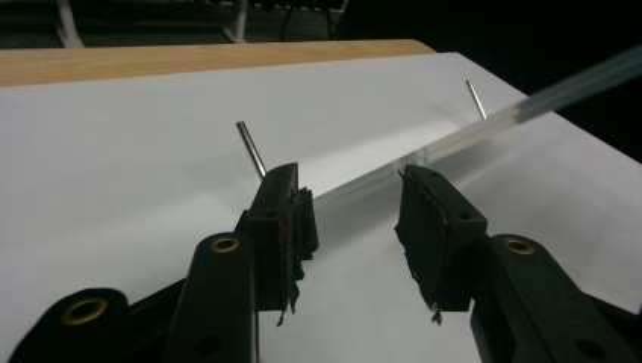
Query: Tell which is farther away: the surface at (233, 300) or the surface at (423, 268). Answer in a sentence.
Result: Comparing how far the surface at (233, 300) and the surface at (423, 268) are from the camera, the farther is the surface at (423, 268).
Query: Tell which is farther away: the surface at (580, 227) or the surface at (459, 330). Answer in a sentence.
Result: Comparing how far the surface at (580, 227) and the surface at (459, 330) are from the camera, the farther is the surface at (580, 227).
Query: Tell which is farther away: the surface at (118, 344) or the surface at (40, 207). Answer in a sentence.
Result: Comparing how far the surface at (118, 344) and the surface at (40, 207) are from the camera, the farther is the surface at (40, 207).
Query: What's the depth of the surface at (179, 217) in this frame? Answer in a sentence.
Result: The surface at (179, 217) sits 20.0 centimetres from the camera.
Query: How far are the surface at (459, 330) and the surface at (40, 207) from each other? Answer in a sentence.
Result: The surface at (459, 330) and the surface at (40, 207) are 25.1 centimetres apart.
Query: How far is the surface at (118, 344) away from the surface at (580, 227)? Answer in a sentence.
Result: The straight-line distance between the surface at (118, 344) and the surface at (580, 227) is 39.4 centimetres.
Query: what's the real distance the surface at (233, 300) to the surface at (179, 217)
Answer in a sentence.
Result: Taking depth into account, the surface at (233, 300) and the surface at (179, 217) are 16.1 centimetres apart.
